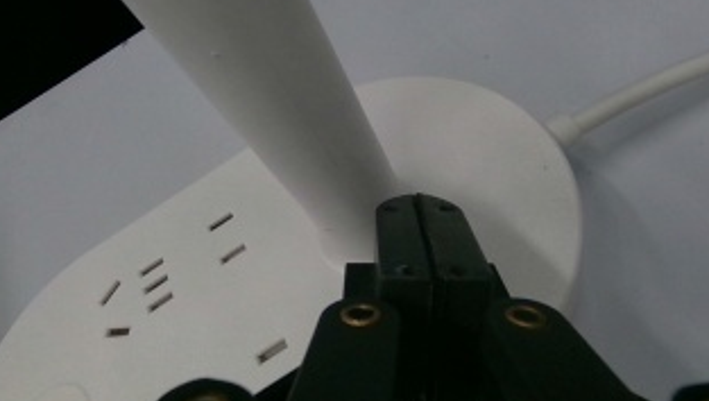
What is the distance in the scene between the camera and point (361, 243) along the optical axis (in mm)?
100

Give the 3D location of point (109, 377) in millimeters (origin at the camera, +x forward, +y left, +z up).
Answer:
(132, 65, -47)

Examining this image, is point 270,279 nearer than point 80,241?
Yes

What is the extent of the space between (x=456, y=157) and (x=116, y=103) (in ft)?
0.652

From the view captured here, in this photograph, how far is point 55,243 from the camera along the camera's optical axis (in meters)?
0.216

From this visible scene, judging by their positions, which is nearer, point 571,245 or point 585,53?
point 571,245

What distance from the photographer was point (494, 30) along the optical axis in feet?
0.633

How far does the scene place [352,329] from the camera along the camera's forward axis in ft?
0.215

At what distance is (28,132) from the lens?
0.270 m

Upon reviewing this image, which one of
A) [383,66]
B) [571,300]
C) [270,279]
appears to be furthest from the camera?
[383,66]

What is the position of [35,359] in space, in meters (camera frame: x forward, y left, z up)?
(0.143, 0.092, -0.046)

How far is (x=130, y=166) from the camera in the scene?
0.739ft

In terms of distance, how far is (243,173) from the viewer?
15.4 cm

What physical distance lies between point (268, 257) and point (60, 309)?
2.76 inches

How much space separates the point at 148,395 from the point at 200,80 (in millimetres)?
88

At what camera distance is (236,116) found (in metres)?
0.082

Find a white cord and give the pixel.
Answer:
(701, 69)

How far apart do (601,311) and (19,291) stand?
0.221 metres
